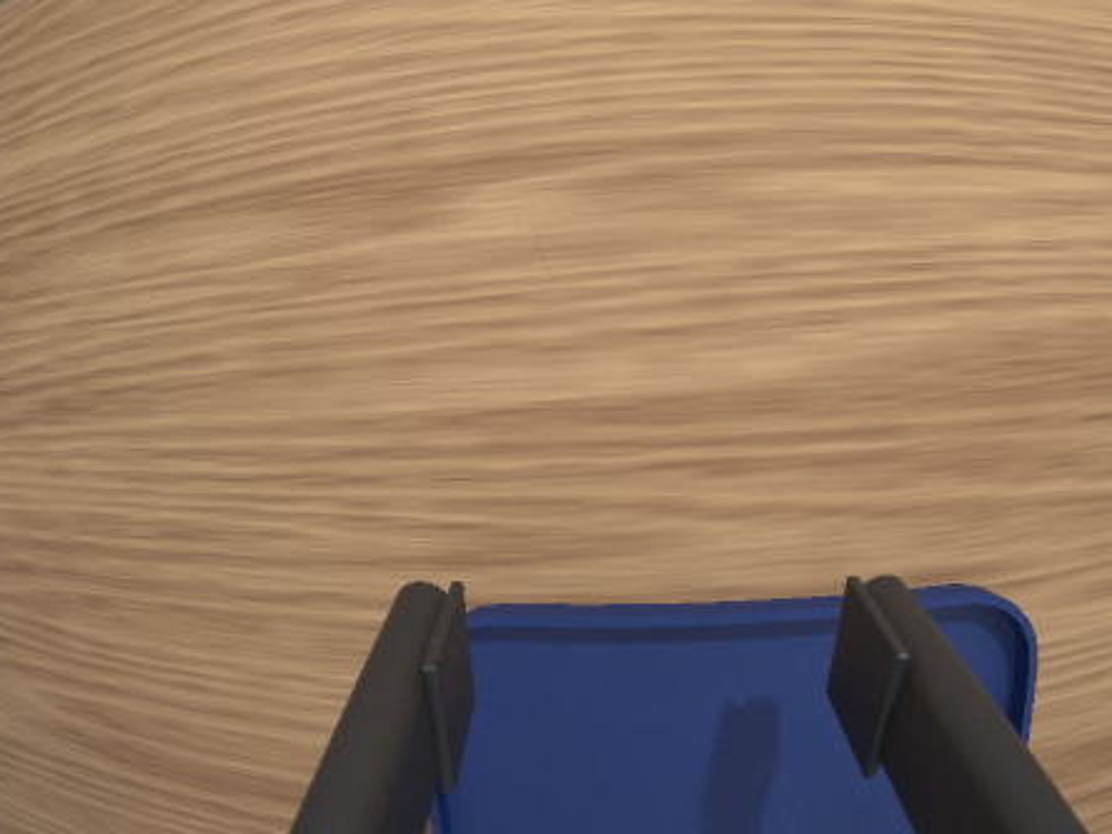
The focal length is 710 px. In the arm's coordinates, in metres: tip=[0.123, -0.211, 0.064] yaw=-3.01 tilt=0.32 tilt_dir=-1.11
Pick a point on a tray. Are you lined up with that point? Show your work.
Tray: pixel (692, 792)
Going straight down, the gripper lands at: (660, 580)
Error right in the picture: about 0.009 m
Error up in the picture: about -0.054 m
Picture right, in the arm's axes = (cos(yaw), sin(yaw)) = (cos(-3.01), sin(-3.01)) = (-0.991, -0.131)
Picture up, in the arm's axes = (-sin(yaw), cos(yaw)) = (0.131, -0.991)
Move = error right * picture right + error up * picture up = 0.009 * (-0.991, -0.131) + (-0.054) * (0.131, -0.991) = (-0.016, 0.052) m
Target = tip + move = (0.123, -0.211) + (-0.016, 0.052) = (0.107, -0.159) m
Length of the move = sqrt((-0.016)^2 + 0.052^2) = 0.054 m
Lined up (within 0.02 m)? 0.054 >= 0.02, so no
